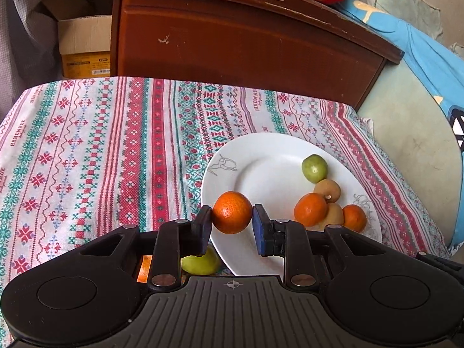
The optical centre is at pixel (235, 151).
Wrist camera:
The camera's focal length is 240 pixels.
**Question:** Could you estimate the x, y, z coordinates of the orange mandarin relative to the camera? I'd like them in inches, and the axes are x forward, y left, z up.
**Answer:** 5.4, 0.1, -1.4

